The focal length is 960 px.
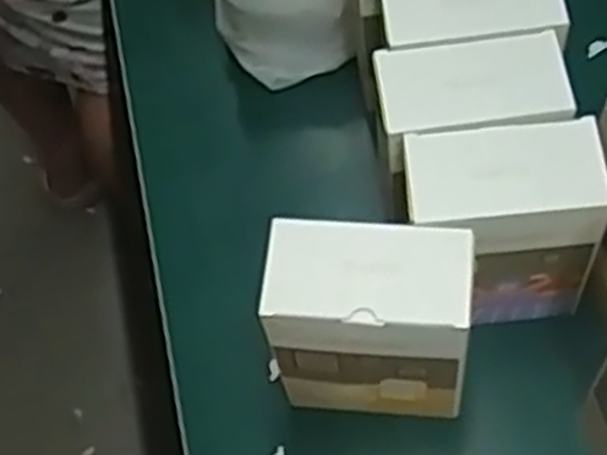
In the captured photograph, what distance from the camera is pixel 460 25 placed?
0.628 m

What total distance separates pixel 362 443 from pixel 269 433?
66 millimetres

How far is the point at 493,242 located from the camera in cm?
58.7

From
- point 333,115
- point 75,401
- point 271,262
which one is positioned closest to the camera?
point 271,262

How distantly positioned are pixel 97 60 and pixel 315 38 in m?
0.443

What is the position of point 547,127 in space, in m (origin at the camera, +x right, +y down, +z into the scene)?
(0.150, -0.062, 0.587)

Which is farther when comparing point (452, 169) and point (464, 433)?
point (464, 433)

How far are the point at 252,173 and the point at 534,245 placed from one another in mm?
300

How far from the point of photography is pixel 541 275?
634 millimetres

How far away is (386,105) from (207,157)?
0.904 feet

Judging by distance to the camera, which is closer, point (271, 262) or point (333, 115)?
point (271, 262)

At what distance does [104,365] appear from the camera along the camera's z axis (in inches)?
59.46

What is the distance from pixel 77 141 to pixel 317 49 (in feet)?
2.718

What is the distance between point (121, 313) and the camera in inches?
60.58

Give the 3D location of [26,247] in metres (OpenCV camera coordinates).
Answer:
(-0.456, 0.034, 1.624)

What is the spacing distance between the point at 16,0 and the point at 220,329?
49.2 centimetres

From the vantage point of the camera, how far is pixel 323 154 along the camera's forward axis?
0.800 metres

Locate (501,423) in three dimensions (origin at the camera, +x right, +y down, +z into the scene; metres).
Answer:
(0.137, 0.136, 0.660)

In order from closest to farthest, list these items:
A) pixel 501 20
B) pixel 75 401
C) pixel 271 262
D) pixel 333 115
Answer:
pixel 271 262 < pixel 501 20 < pixel 333 115 < pixel 75 401

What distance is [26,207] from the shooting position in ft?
5.401

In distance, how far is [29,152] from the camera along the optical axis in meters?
1.695

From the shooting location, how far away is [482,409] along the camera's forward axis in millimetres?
667

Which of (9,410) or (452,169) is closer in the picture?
(452,169)
